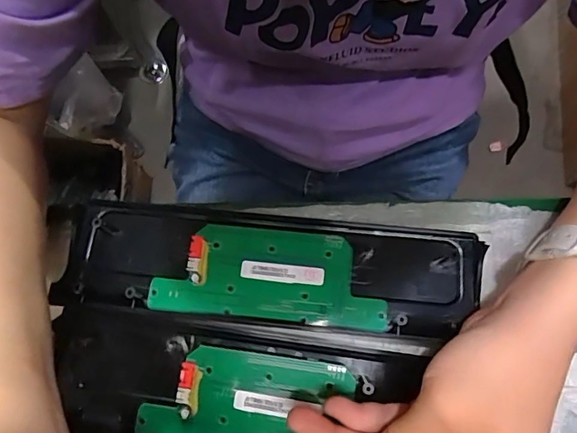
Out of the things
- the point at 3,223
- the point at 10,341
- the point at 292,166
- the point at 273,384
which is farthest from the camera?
the point at 292,166

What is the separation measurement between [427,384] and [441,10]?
21.7cm

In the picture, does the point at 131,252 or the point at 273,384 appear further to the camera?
the point at 131,252

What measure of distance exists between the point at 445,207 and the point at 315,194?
17.9cm

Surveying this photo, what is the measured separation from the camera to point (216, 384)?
0.26 metres

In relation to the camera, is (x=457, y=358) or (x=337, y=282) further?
(x=337, y=282)

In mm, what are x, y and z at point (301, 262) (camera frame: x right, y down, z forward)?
(8, 27, 280)

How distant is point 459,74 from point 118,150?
0.68 meters

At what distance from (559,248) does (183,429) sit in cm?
21.7

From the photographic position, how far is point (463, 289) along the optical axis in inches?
10.96

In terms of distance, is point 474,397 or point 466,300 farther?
point 466,300

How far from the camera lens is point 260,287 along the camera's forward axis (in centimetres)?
27.5

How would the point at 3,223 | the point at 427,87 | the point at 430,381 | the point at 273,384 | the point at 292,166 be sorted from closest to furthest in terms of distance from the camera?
the point at 430,381
the point at 3,223
the point at 273,384
the point at 427,87
the point at 292,166

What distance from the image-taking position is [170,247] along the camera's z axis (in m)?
0.29

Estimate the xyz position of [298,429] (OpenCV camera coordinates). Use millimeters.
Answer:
(5, 102, 225)

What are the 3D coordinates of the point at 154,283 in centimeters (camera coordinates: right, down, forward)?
(-7.9, 4.0, 27.7)

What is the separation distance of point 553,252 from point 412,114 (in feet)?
0.71

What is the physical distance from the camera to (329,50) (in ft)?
1.03

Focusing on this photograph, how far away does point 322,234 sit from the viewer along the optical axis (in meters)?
0.28

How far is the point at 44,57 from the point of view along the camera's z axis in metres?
0.27

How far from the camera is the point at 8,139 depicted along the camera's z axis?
0.865 feet

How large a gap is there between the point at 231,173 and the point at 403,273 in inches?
9.43

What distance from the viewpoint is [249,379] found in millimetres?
262
